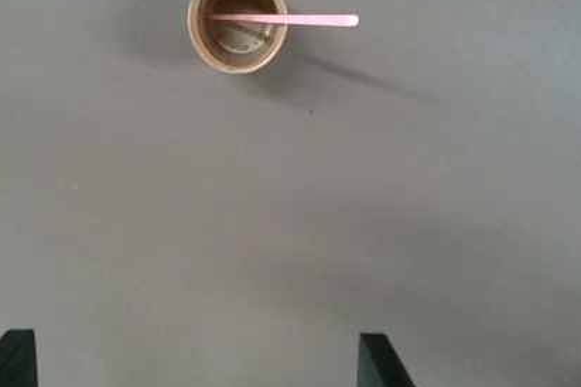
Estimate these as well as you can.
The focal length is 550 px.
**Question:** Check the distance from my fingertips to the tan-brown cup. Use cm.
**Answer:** Approx. 41.8 cm

